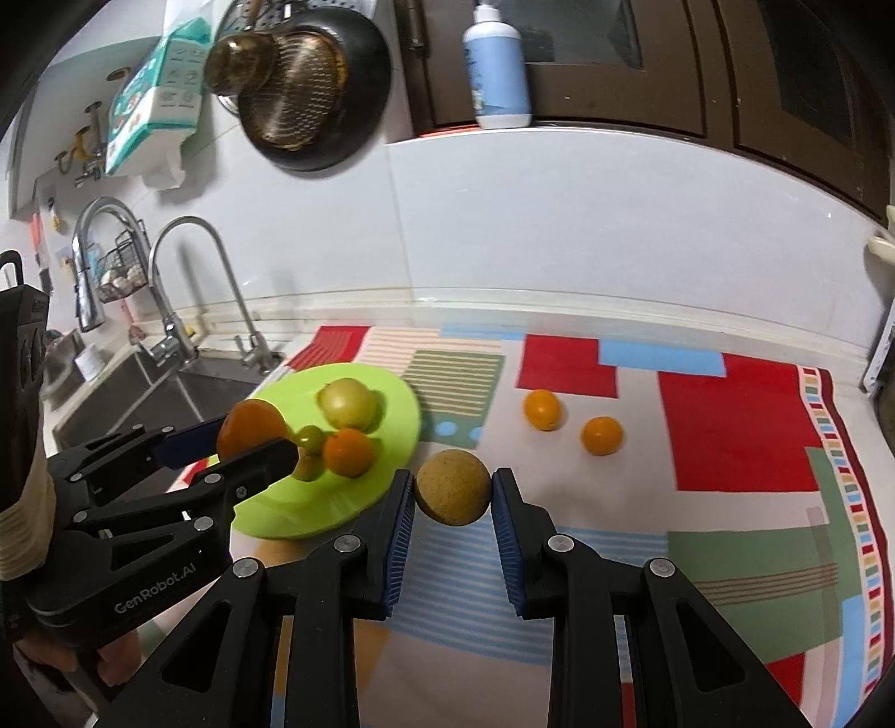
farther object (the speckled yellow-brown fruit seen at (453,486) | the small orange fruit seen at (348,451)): the small orange fruit
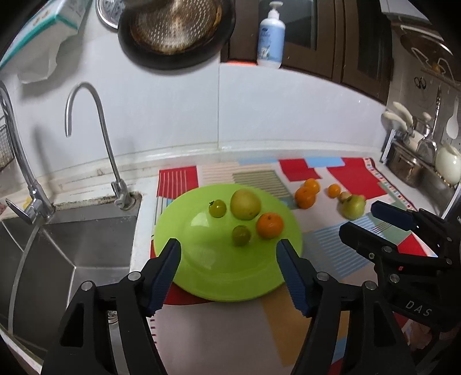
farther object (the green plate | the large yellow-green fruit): the large yellow-green fruit
